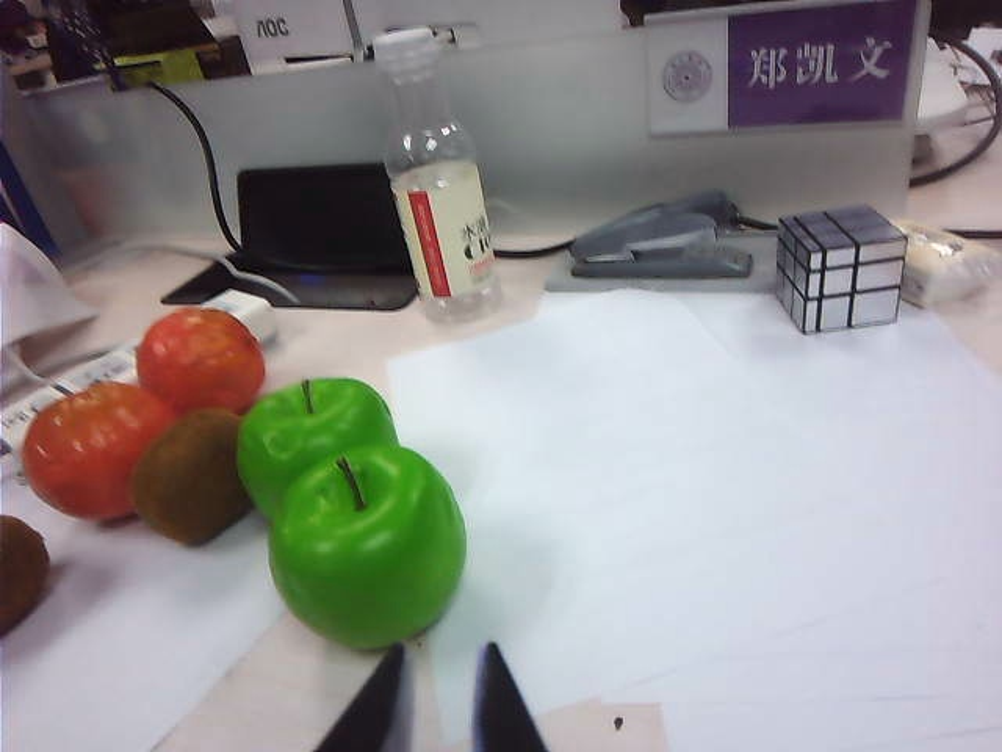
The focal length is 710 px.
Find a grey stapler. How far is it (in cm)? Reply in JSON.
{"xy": [686, 238], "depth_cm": 52.2}
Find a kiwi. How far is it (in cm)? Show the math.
Location: (190, 494)
Edges: (180, 418), (197, 544)
Span in the image = sqrt((197 - 180)^2 + (544 - 418)^2) = 127 px
True span ≈ 6.6 cm
Depth = focal length * true span / span in the image = 710 * 6.6 / 127 = 36.9 cm
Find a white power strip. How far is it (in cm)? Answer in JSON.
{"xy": [116, 367], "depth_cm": 49.6}
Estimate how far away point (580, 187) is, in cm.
62.3
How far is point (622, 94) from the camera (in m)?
0.56
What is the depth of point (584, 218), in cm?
63.9
